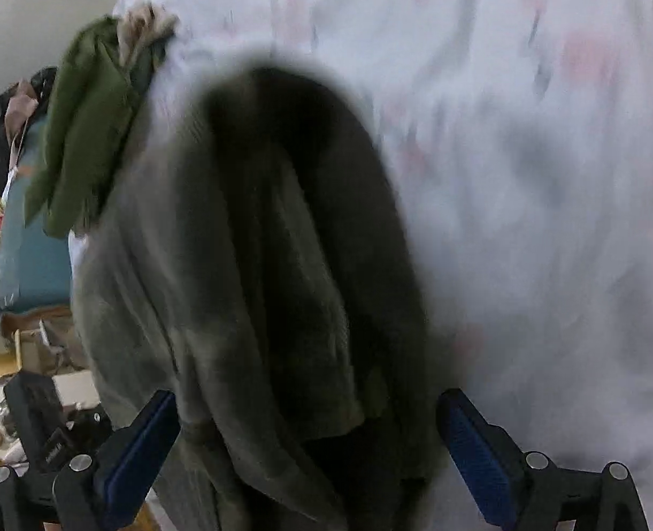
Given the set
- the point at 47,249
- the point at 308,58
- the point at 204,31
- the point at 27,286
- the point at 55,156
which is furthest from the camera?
the point at 47,249

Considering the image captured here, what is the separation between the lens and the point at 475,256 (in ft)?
0.316

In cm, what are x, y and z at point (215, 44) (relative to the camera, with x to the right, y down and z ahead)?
(-8.4, -18.1, 21.1)

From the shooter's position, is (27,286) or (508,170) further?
(27,286)

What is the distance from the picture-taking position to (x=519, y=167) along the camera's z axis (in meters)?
0.084

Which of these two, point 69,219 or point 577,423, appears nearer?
point 577,423

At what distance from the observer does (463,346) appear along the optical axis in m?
0.099

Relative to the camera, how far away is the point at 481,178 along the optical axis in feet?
0.307

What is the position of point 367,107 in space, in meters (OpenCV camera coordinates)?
(0.017, -0.064, 0.123)

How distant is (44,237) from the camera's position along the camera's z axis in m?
0.530

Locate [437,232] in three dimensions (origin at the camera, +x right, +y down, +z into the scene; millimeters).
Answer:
(37, -12, 105)

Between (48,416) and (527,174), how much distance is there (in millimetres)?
389

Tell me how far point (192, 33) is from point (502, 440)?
368 millimetres

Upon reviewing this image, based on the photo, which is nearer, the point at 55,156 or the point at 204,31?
the point at 204,31

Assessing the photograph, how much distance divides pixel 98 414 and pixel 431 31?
328 millimetres

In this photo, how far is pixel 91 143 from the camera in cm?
28.1

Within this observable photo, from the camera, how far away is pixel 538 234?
0.082 metres

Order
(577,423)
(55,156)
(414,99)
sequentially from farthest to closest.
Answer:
(55,156) > (414,99) > (577,423)

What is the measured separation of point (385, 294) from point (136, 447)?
94 mm

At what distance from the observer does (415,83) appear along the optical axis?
0.107 metres

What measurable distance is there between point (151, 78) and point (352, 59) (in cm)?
31.3

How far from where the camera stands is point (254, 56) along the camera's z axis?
0.577ft
